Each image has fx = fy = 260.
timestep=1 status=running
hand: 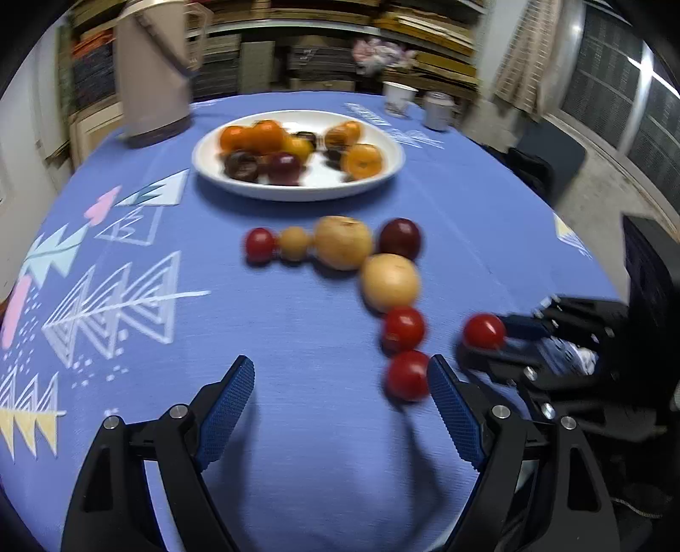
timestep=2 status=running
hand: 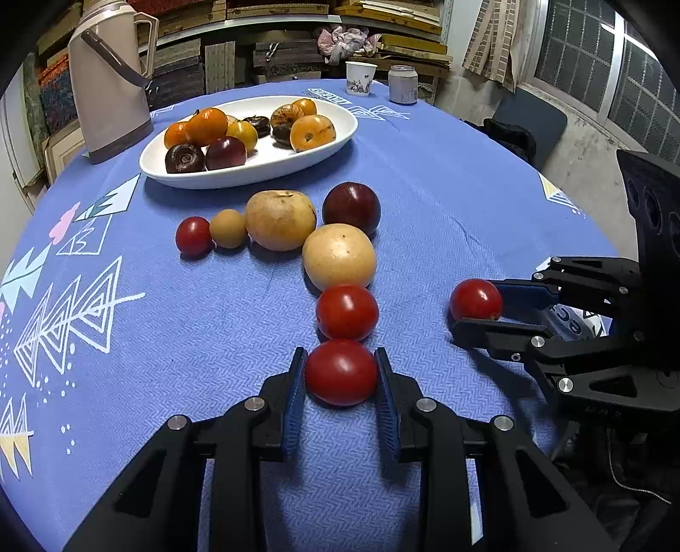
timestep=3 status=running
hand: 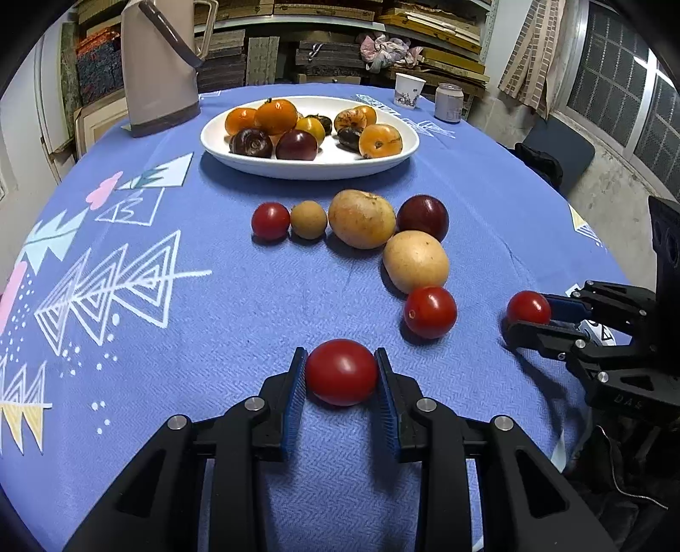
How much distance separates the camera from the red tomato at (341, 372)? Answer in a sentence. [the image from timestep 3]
In camera coordinates, the red tomato at (341, 372) has a depth of 0.101 m.

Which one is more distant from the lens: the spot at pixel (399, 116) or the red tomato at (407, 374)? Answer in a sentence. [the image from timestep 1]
Comparing the red tomato at (407, 374) and the spot at pixel (399, 116), the more distant object is the spot at pixel (399, 116).

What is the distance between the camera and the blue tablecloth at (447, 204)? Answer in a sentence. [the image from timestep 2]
The photo places the blue tablecloth at (447, 204) at a depth of 0.225 m.

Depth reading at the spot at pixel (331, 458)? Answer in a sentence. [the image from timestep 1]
Looking through the camera, the spot at pixel (331, 458) is about 0.121 m away.

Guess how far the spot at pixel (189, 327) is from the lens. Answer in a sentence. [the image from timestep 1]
The range from the camera to the spot at pixel (189, 327) is 0.158 m.

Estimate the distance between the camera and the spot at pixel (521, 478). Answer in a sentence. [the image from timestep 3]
The scene depth at the spot at pixel (521, 478) is 0.041 m.

